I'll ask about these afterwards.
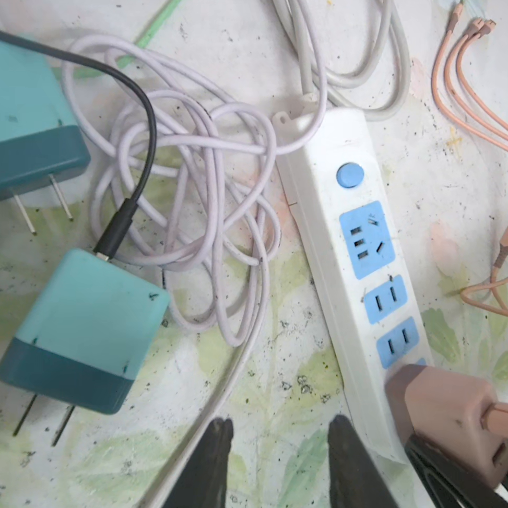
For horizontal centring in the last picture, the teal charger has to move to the right.
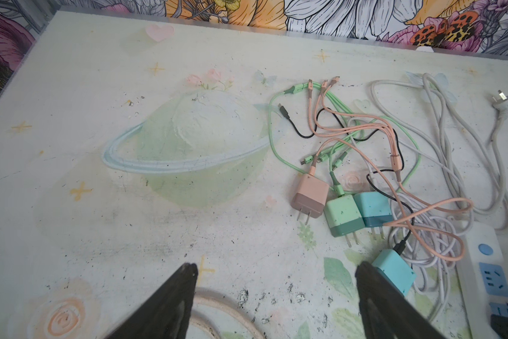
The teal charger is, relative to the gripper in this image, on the right.
